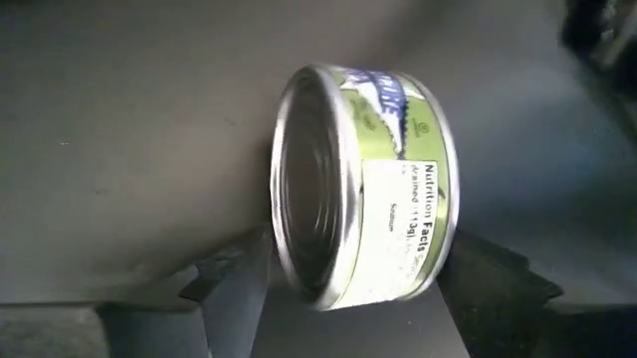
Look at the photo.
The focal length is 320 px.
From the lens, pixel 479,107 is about 23 centimeters away.
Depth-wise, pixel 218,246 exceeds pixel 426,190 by 6 centimeters.
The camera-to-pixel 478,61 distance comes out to 24 centimeters.
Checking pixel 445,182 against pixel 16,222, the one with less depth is pixel 445,182.
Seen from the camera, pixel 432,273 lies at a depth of 9 centimeters.
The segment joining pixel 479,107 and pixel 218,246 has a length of 20 centimeters.
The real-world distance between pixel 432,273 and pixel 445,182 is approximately 3 centimeters.
